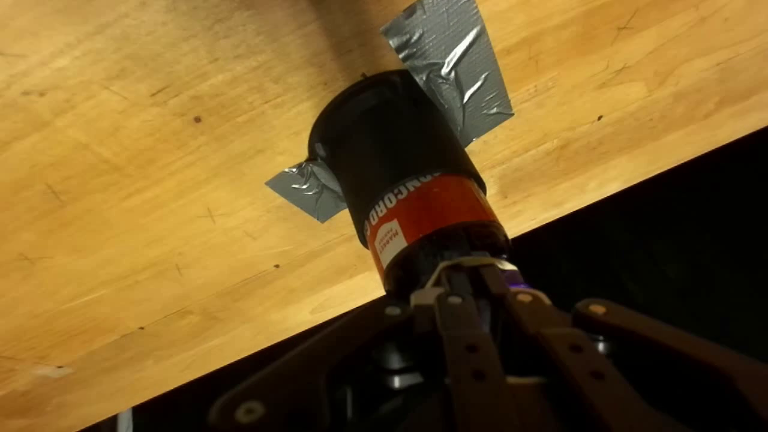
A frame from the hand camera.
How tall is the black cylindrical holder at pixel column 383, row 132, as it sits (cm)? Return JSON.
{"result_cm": 6.3}
